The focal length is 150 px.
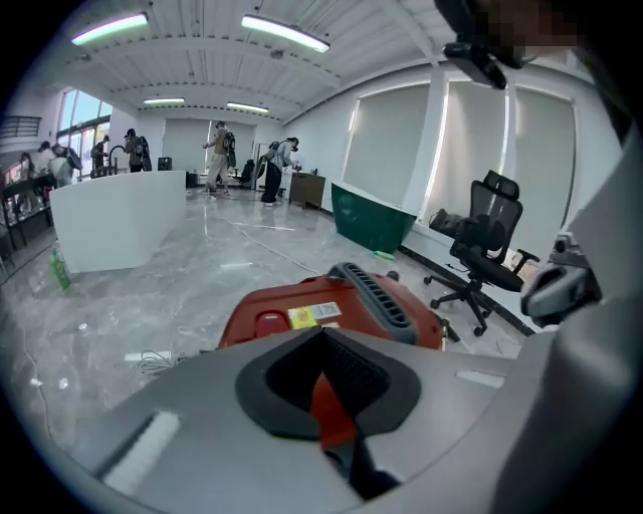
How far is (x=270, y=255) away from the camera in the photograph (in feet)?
3.682

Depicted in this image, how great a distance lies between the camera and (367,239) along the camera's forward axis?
168.9 cm

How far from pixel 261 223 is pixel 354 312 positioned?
6.066 ft

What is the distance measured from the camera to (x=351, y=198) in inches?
65.99

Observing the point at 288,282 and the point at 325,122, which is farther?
the point at 325,122

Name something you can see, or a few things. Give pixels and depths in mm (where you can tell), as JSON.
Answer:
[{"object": "office chair", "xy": [483, 247]}, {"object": "green bin", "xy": [372, 221], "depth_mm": 1565}, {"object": "round red switch", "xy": [268, 324]}, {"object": "white counter", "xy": [117, 226]}]

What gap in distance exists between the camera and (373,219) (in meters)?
1.545

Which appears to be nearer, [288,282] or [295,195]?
[288,282]

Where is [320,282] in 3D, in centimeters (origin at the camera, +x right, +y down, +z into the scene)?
(0.3, 4.1, 20.8)

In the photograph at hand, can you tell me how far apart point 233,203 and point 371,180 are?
2.626 meters

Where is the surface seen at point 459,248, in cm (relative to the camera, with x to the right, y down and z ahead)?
(101.0, -3.8, 85.2)

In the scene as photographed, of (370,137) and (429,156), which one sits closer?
(429,156)

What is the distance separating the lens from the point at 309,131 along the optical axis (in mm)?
3538

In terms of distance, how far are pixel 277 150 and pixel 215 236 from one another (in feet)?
7.201

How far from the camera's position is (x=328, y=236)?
1.832 m

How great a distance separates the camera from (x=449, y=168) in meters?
1.395

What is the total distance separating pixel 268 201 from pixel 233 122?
4.119 m

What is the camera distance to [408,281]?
117.5 centimetres
